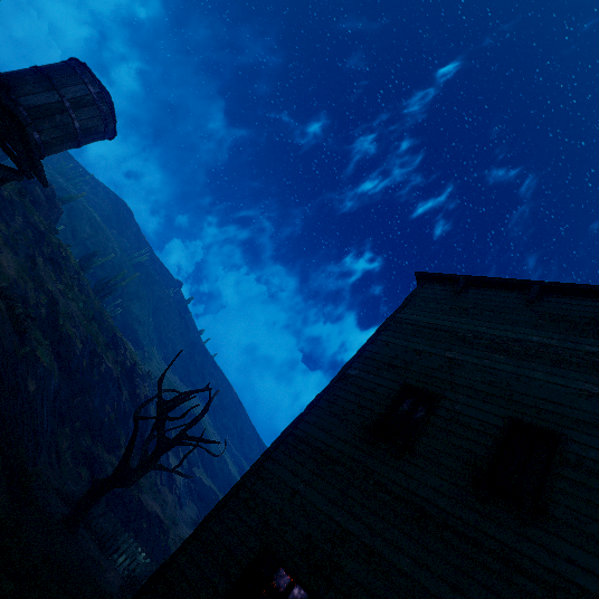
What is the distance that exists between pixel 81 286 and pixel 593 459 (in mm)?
32478

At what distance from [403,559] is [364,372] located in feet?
12.5

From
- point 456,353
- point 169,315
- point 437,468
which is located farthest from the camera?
point 169,315

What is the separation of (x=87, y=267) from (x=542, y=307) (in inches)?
1541

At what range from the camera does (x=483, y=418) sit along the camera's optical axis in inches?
240

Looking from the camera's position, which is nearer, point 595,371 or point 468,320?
point 595,371

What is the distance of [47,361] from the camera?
1698 cm

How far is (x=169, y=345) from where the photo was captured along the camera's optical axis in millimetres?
78694

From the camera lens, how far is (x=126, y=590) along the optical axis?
12348 mm

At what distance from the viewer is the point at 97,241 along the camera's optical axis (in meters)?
57.2

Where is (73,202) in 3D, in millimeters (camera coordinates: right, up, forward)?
(-35199, 15199, 57673)

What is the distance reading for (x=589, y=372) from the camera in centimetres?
607

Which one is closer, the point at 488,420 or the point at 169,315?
the point at 488,420

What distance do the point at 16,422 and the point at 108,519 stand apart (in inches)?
223

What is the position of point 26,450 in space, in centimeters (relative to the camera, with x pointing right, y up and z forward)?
(-861, -478, 1189)

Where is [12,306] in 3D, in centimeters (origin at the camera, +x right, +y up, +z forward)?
(-1188, -28, 1556)

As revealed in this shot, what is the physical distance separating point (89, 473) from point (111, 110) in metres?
18.0

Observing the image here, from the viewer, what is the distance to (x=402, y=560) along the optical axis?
4804 mm

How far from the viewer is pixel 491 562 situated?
4418 mm

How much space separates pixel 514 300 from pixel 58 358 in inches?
875

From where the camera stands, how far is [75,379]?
71.4 feet

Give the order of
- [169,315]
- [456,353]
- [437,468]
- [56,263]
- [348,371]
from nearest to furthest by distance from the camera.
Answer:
[437,468], [456,353], [348,371], [56,263], [169,315]
